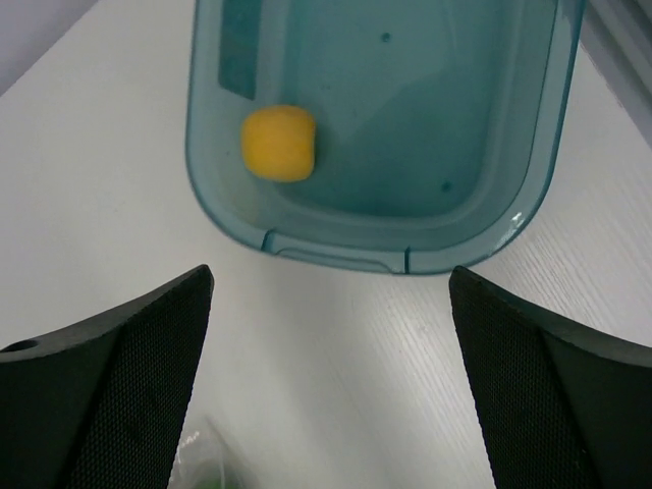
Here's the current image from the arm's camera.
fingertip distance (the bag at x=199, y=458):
345 mm
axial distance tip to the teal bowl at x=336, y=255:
87 mm
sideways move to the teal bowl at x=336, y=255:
right 5 mm
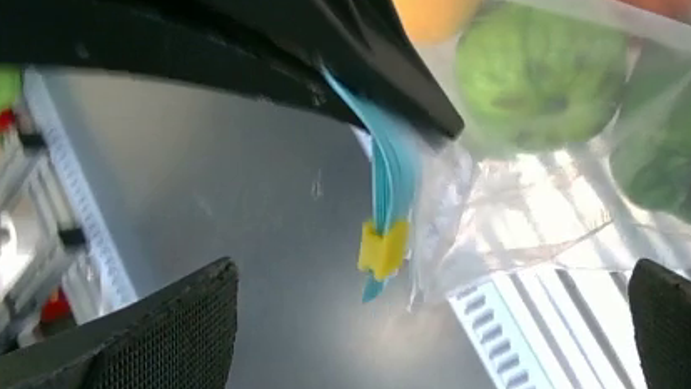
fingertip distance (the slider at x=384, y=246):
28 mm
